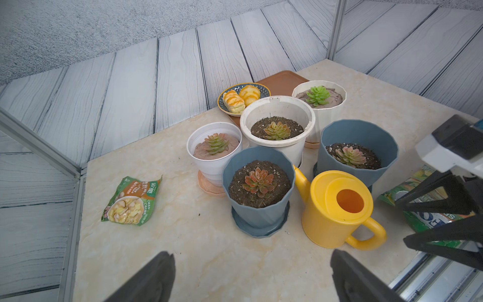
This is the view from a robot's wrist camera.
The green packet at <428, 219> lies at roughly 13in from the camera.
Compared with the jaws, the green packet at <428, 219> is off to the right.
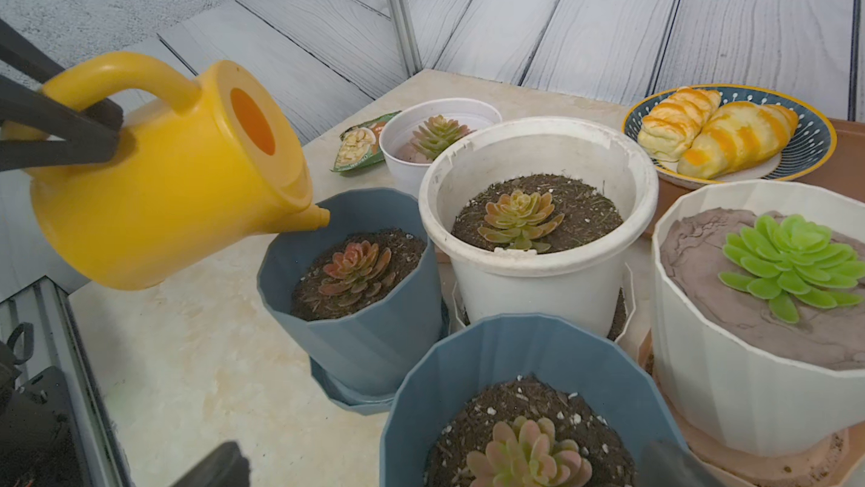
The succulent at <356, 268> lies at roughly 12in from the camera.
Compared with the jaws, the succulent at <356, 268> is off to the left.
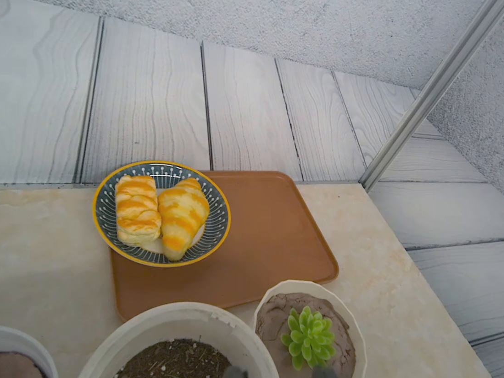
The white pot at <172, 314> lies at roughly 11in from the camera.
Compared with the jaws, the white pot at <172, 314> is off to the left.
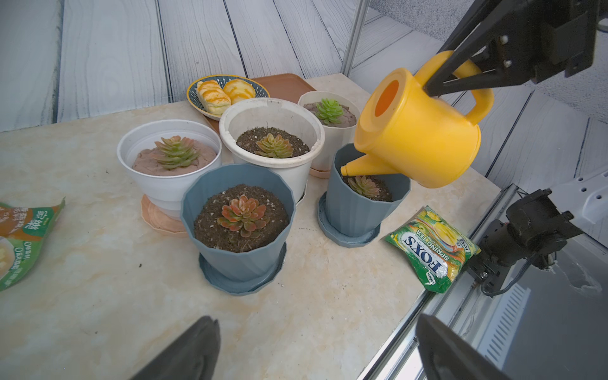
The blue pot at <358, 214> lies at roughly 13in from the camera.
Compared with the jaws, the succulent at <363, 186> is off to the right.
